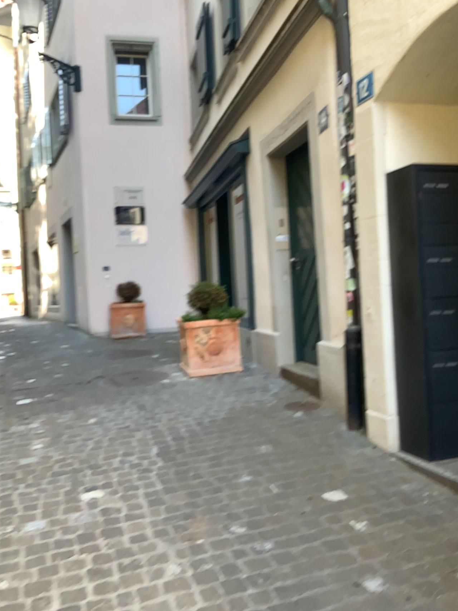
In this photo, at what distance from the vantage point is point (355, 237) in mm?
3784

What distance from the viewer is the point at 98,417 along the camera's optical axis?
443 cm

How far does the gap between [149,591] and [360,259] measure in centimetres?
237

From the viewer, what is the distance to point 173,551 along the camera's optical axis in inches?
98.2

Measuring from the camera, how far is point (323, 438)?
3787 mm

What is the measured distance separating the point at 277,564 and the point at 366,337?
1761mm

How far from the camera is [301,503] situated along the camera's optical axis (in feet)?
9.52

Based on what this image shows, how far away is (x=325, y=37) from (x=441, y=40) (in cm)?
121

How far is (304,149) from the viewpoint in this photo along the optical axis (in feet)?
16.1

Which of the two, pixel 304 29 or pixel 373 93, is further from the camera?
pixel 304 29

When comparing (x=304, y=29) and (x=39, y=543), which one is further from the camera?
(x=304, y=29)

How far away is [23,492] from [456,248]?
2.78m

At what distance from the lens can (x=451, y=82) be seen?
332 cm

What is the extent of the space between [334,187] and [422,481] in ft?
6.71

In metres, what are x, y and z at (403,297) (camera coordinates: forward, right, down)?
(3.43, 1.05, -0.05)

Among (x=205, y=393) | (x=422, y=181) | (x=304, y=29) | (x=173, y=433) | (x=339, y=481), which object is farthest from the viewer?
(x=205, y=393)

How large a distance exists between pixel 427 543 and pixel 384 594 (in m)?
0.44

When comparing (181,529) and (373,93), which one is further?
(373,93)

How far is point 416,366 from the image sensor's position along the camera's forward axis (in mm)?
3375

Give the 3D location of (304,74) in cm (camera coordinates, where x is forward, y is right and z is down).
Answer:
(443, 59, -180)

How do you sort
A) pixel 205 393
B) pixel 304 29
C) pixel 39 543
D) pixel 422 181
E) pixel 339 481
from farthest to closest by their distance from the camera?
pixel 205 393 → pixel 304 29 → pixel 422 181 → pixel 339 481 → pixel 39 543

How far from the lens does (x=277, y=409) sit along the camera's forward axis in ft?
14.5

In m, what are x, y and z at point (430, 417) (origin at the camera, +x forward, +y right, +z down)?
(3.29, 1.15, 0.64)
